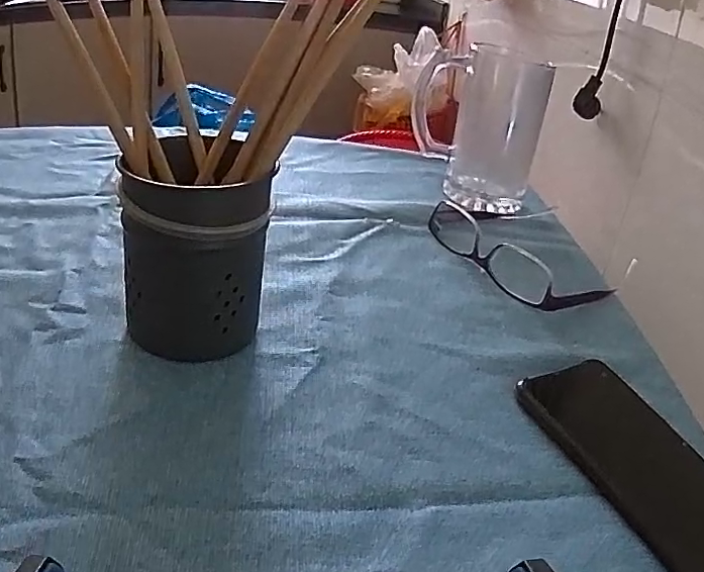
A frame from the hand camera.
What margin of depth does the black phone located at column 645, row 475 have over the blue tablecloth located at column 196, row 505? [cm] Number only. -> 4.9
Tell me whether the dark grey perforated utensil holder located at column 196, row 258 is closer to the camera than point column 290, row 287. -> Yes.
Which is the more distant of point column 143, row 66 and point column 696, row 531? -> point column 143, row 66
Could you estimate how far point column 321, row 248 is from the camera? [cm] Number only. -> 45.2
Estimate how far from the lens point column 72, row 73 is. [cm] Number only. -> 140.3
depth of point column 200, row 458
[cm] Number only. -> 26.1
